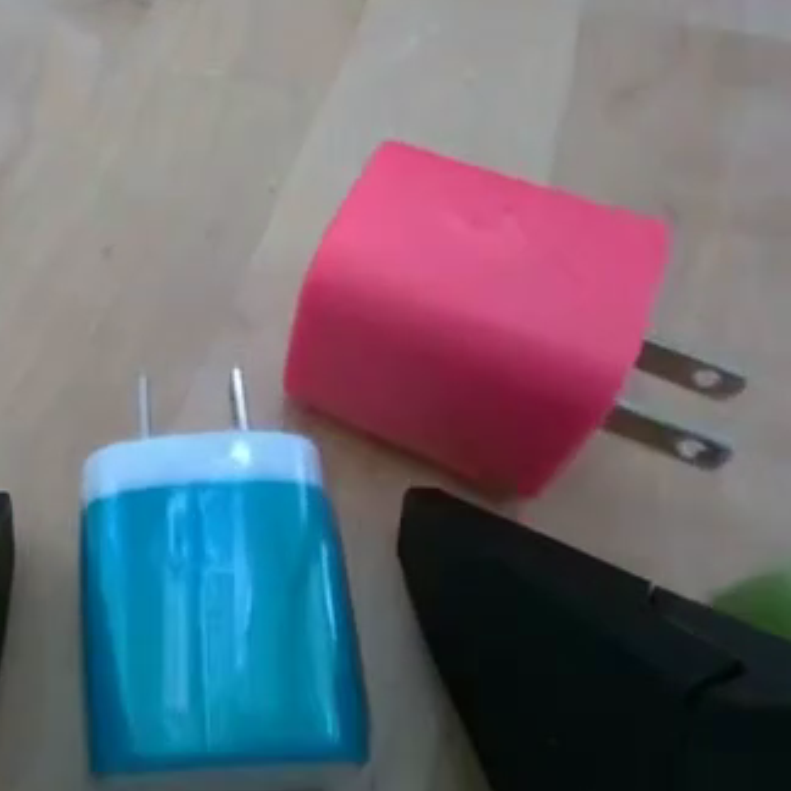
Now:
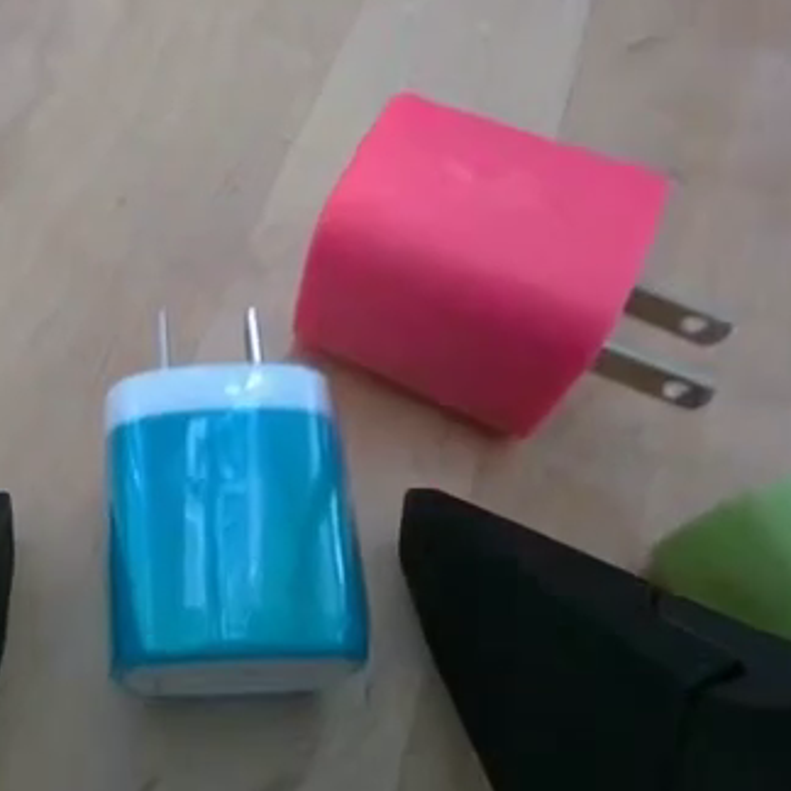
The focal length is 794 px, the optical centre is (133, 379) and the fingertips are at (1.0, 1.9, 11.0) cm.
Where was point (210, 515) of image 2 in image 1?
[193, 601]
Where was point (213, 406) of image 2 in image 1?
[195, 479]
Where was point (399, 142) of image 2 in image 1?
[387, 191]
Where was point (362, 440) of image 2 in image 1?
[357, 508]
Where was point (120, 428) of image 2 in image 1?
[97, 503]
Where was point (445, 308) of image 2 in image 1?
[442, 365]
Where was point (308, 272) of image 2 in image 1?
[298, 327]
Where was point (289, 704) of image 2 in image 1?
out of view
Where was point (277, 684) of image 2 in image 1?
[270, 784]
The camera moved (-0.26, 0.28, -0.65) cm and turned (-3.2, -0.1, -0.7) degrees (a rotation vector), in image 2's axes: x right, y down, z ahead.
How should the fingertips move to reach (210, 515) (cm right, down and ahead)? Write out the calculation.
Match in image 1: (193, 601)
Lens distortion: small
With the camera's turn undone = (193, 601) rotated by (3.2, 0.1, 0.7) degrees = (191, 555)
Parallax in y = 555 - 515 = 40 px
Pixels from centre = 555 - 379 = 176 px
Depth = (focal length * move down - pixels from centre * move ahead) / parallax = (794 * 0.28 - 176 * (-0.65)) / 40 = (222.32 - (-114.4)) / 40 = 336.72 / 40 = 8.4 cm
Right of the camera = (x - centre x) * depth / focal length = (210 - 133) * 8.4 / 794 = 0.8 cm
Down from the camera = (y - centre y) * depth / focal length = (515 - 379) * 8.4 / 794 = 1.4 cm
From the fingertips = (right, down, depth) - fingertips = (0.8, 1.4, 8.4) - (1.0, 1.9, 11.0) = (-0.2, -0.5, -2.6) cm
Between the fingers? maybe
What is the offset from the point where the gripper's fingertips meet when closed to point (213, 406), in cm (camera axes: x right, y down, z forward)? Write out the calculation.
Match in image 1: (195, 479)
Lens distortion: small
With the camera's turn undone = (195, 479) rotated by (3.2, 0.1, 0.7) degrees = (195, 435)
Parallax in y = 435 - 406 = 29 px
Pixels from centre = 435 - 379 = 56 px
Depth = (focal length * move down - pixels from centre * move ahead) / parallax = (794 * 0.28 - 56 * (-0.65)) / 29 = (222.32 - (-36.4)) / 29 = 258.72 / 29 = 8.9 cm
Right of the camera = (x - centre x) * depth / focal length = (213 - 133) * 8.9 / 794 = 0.9 cm
Down from the camera = (y - centre y) * depth / focal length = (406 - 379) * 8.9 / 794 = 0.3 cm
From the fingertips = (right, down, depth) - fingertips = (0.9, 0.3, 8.9) - (1.0, 1.9, 11.0) = (-0.1, -1.6, -2.1) cm
Between the fingers? no
